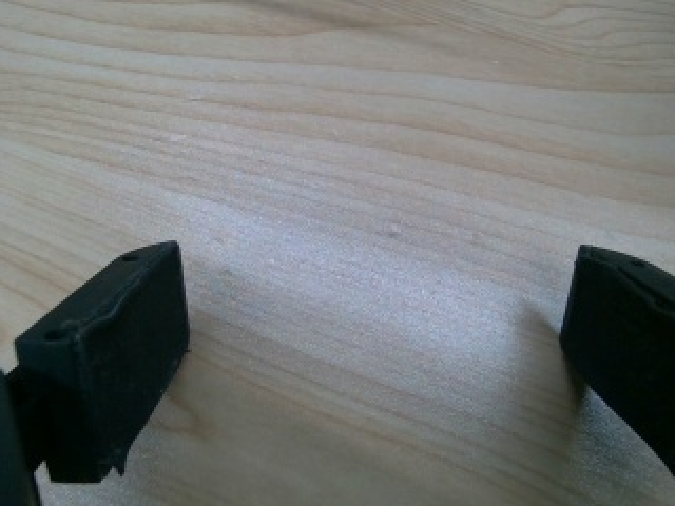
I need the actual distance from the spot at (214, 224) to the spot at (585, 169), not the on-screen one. From the spot at (214, 224) to the spot at (585, 169) it is 9.7 cm.
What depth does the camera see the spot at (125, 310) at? The range from the camera to the spot at (125, 310) is 6.6 cm.
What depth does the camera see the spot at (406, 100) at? In camera coordinates, the spot at (406, 100) has a depth of 13.1 cm.
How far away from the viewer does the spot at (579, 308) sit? The spot at (579, 308) sits 8.5 cm from the camera.
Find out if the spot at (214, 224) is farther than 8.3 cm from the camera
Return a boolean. true
